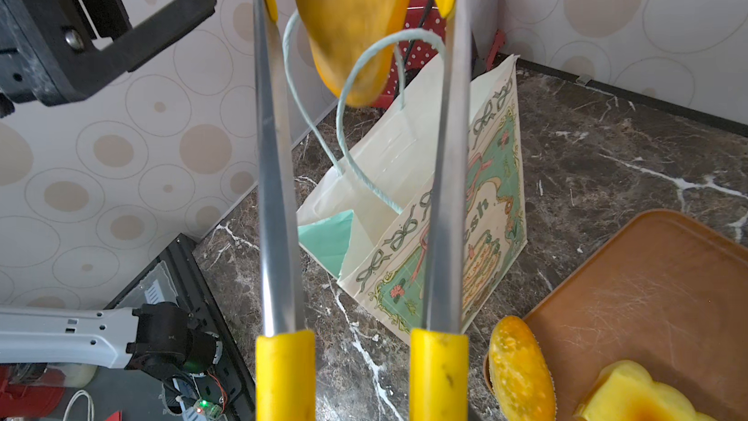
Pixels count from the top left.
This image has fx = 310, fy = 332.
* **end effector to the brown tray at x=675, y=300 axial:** 220 mm.
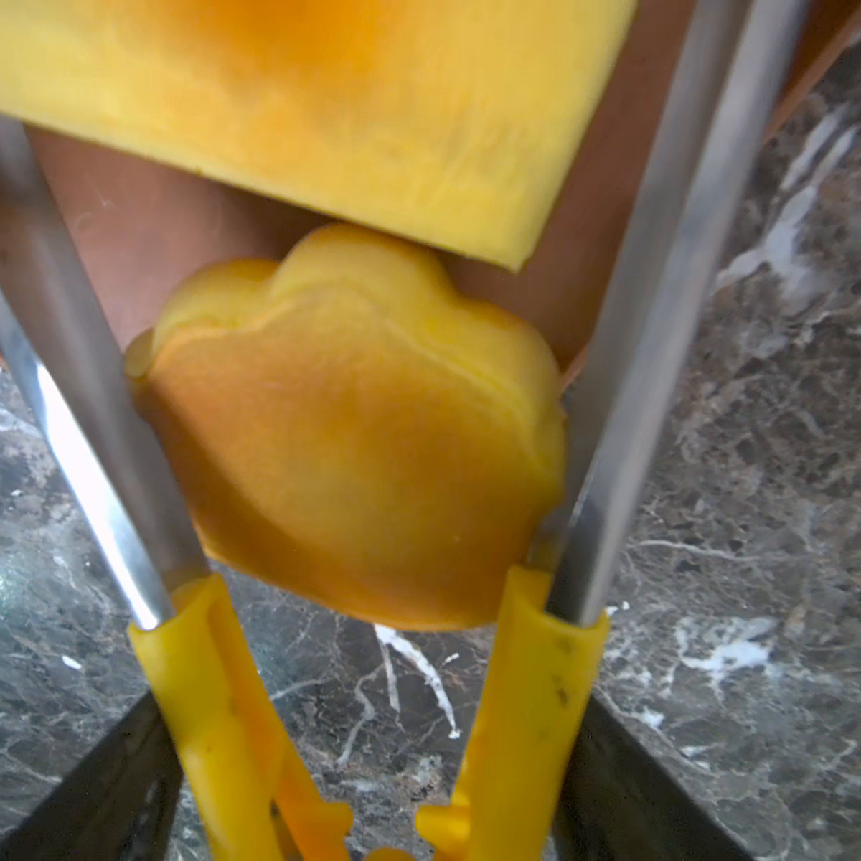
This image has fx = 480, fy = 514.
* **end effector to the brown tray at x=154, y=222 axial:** 59 mm.
